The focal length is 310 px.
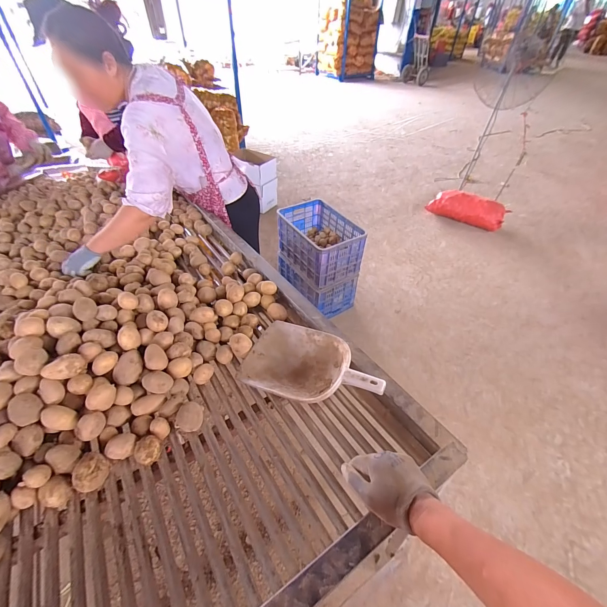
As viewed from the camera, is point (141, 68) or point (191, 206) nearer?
point (141, 68)

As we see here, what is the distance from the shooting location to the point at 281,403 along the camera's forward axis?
679mm

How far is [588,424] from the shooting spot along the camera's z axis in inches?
61.61

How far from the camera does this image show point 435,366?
1782 millimetres

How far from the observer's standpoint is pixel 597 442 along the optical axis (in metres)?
1.501

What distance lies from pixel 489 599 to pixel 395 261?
226.8 centimetres

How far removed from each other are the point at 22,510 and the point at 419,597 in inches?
50.91

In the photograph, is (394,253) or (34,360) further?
(394,253)

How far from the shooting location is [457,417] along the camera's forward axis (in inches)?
60.65

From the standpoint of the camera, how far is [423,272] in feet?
7.649

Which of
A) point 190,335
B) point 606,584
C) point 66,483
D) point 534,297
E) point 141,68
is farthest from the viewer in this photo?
point 534,297

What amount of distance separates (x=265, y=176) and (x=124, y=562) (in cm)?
268.7

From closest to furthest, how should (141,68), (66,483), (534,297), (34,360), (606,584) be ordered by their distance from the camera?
(66,483) → (34,360) → (141,68) → (606,584) → (534,297)

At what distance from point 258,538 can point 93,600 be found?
0.798 ft

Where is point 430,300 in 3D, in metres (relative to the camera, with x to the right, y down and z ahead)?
(0.879, -0.018, 2.117)

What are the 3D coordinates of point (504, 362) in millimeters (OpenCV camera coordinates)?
(1183, 350, 1796)

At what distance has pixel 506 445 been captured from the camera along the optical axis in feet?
4.884

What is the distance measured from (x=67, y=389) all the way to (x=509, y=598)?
2.439ft

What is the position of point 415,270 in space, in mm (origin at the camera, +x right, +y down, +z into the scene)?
(866, -254, 2350)

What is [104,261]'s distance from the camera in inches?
41.57

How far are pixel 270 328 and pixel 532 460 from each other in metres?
1.508

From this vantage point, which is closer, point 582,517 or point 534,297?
point 582,517

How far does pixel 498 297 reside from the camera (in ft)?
7.102
